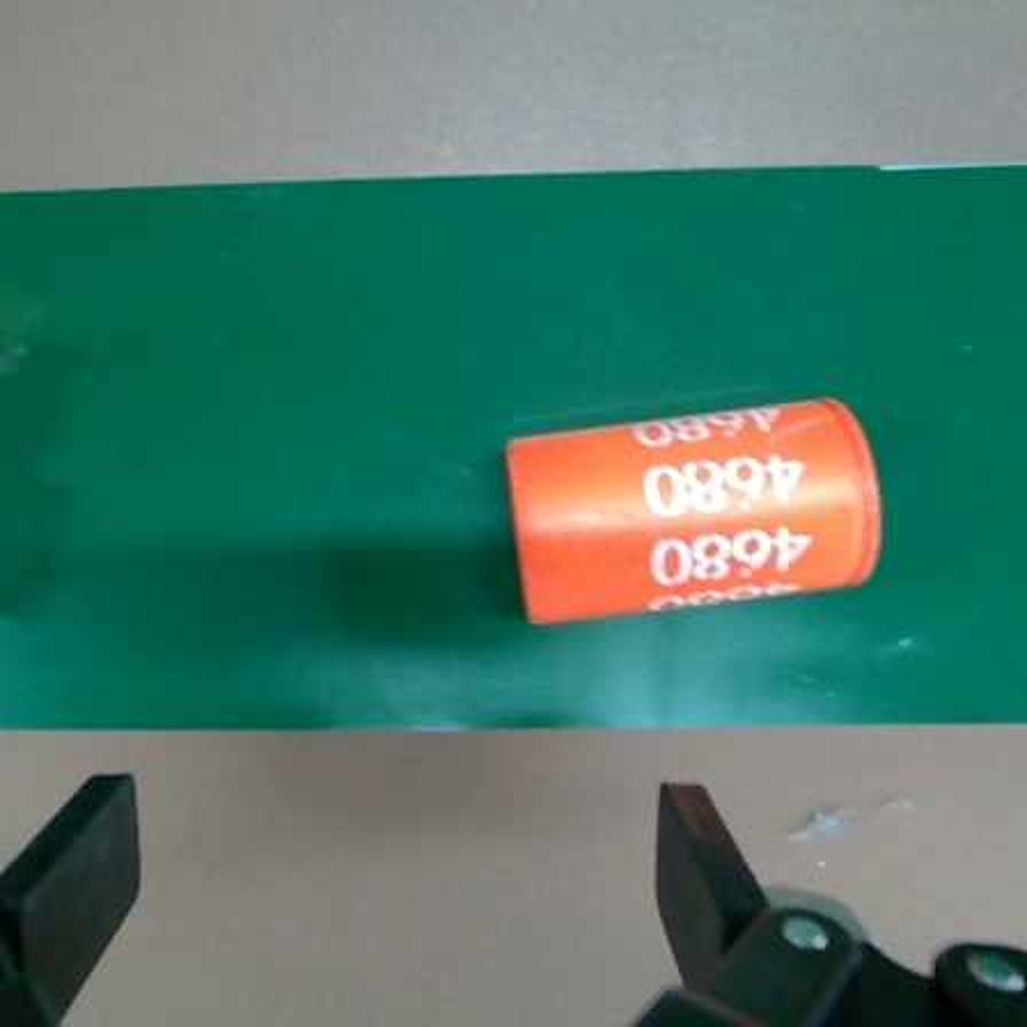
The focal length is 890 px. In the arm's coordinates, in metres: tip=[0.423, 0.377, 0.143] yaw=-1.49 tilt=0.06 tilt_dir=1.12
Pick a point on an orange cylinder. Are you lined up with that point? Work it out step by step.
Orange cylinder: at (711, 510)
Spot straight below the gripper: (437, 674)
Offset right in the image ~ 0.067 m
Offset up in the image ~ 0.048 m
Image right, in the arm's axes = (cos(yaw), sin(yaw)) = (cos(-1.49), sin(-1.49)) = (0.081, -0.997)
Image up, in the arm's axes = (-sin(yaw), cos(yaw)) = (0.997, 0.081)
Move = offset right * image right + offset up * image up = 0.067 * (0.081, -0.997) + 0.048 * (0.997, 0.081) = (0.053, -0.063) m
Target = tip + move = (0.423, 0.377) + (0.053, -0.063) = (0.476, 0.314) m
Length of the move = sqrt(0.053**2 + (-0.063)**2) = 0.082 m
Lined up (within 0.02 m)? 0.082 >= 0.02, so no
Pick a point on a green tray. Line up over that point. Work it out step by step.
Green tray: at (241, 402)
Spot straight below the gripper: (437, 674)
Offset right in the image ~ -0.051 m
Offset up in the image ~ 0.074 m
Image right, in the arm's axes = (cos(yaw), sin(yaw)) = (cos(-1.49), sin(-1.49)) = (0.081, -0.997)
Image up, in the arm's axes = (-sin(yaw), cos(yaw)) = (0.997, 0.081)
Move = offset right * image right + offset up * image up = -0.051 * (0.081, -0.997) + 0.074 * (0.997, 0.081) = (0.070, 0.057) m
Target = tip + move = (0.423, 0.377) + (0.070, 0.057) = (0.493, 0.434) m
Length of the move = sqrt(0.070**2 + 0.057**2) = 0.090 m
Already lined up (within 0.02 m)? 0.090 >= 0.02, so no
